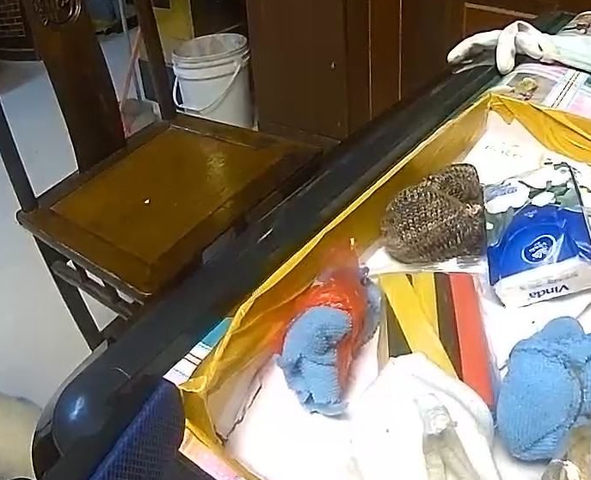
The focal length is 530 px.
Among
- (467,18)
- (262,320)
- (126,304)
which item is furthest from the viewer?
(467,18)

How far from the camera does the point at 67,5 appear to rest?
0.857 metres

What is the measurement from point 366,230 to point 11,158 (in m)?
0.799

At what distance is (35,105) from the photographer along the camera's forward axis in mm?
2725

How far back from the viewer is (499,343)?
240 millimetres

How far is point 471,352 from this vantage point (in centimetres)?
22.0

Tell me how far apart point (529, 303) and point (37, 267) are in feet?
5.408

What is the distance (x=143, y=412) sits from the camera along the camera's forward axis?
0.095 metres

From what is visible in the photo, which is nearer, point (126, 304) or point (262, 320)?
point (262, 320)

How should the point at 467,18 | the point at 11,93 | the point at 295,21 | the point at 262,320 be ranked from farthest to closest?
1. the point at 11,93
2. the point at 295,21
3. the point at 467,18
4. the point at 262,320

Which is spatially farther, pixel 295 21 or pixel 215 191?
pixel 295 21

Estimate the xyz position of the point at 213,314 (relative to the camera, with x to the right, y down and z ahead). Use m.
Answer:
(-0.045, 0.039, 0.282)

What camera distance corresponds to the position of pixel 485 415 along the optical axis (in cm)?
18.7

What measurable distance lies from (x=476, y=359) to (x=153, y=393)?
0.158 m

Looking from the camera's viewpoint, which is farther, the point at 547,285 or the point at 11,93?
the point at 11,93

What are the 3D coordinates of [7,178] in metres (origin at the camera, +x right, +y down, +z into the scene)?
(-1.288, -0.252, 2.088)

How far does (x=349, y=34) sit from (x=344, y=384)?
4.949 ft

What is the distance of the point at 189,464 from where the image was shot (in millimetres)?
211

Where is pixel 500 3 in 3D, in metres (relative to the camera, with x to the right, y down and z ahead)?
(0.567, -0.691, 1.342)

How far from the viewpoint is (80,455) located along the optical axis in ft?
0.269

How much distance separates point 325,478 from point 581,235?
0.544 feet

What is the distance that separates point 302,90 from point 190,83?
0.501 m

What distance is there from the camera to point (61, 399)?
0.810 feet
